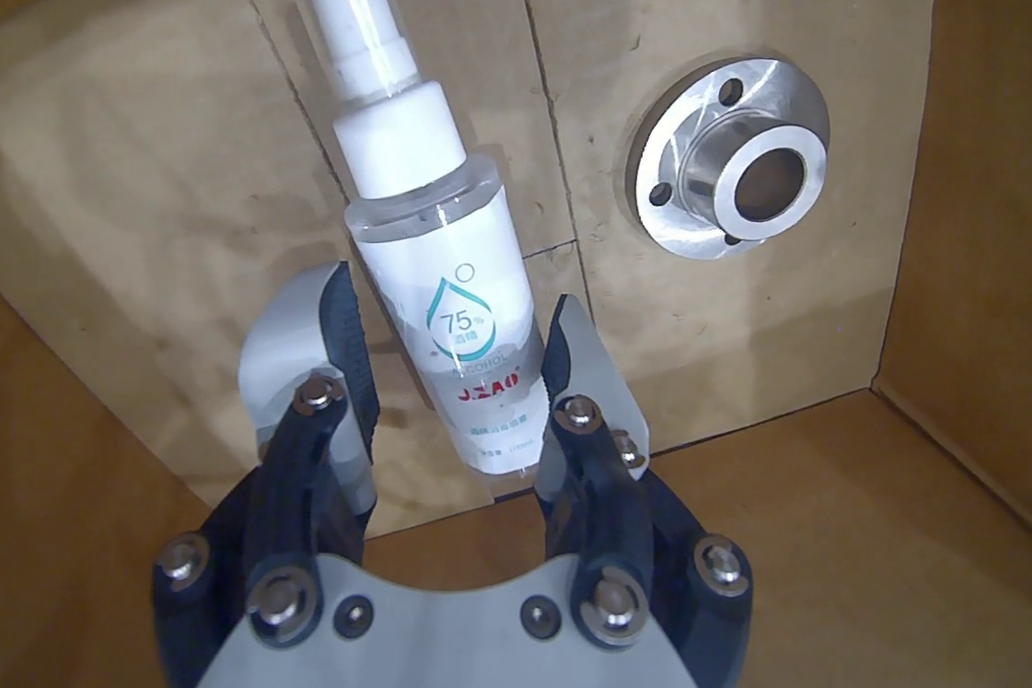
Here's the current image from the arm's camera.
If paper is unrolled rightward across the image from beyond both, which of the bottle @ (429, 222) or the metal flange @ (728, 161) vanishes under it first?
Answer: the bottle
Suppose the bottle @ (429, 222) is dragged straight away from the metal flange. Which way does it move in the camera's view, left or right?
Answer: left
